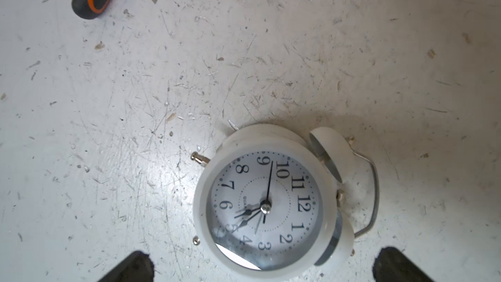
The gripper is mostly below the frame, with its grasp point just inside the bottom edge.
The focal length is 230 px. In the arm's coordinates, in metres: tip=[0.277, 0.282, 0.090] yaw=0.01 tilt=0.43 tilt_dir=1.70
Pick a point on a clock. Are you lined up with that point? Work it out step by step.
Clock: at (273, 227)
Going straight down, the gripper lands at: (264, 221)
Gap right in the image ≈ 0.005 m
Gap up in the image ≈ -0.004 m
Image right, in the arm's axes = (cos(yaw), sin(yaw)) = (cos(0.01), sin(0.01)) = (1.000, 0.010)
Image up, in the arm's axes = (-sin(yaw), cos(yaw)) = (-0.010, 1.000)
Move = gap right · image right + gap up · image up = 0.005 · (1.000, 0.010) + (-0.004) · (-0.010, 1.000) = (0.005, -0.004) m
Target = tip + move = (0.277, 0.282) + (0.005, -0.004) = (0.282, 0.278) m
Distance to move = √(0.005² + (-0.004)²) = 0.006 m
Lined up (within 0.02 m)? 0.006 < 0.02, so yes
